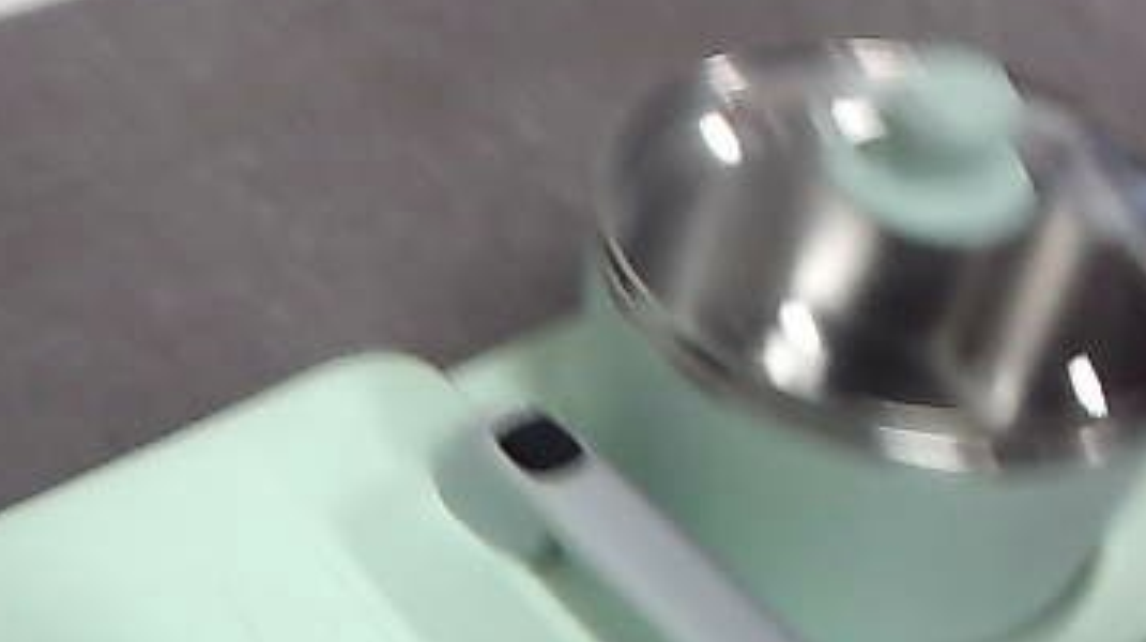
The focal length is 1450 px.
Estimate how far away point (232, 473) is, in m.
0.393
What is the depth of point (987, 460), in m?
0.329
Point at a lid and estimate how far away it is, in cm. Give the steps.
Pixel: (894, 248)
Edges: (845, 438), (990, 60)
Apparent size = sqrt((990 - 845)**2 + (438 - 60)**2) = 405 px
Physical size ~ 10.0 cm
Depth = focal length * physical size / apparent size = 1450 * 10.0 / 405 = 35.8 cm
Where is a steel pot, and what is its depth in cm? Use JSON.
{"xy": [877, 425], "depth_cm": 33.0}
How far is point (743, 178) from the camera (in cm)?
40.5
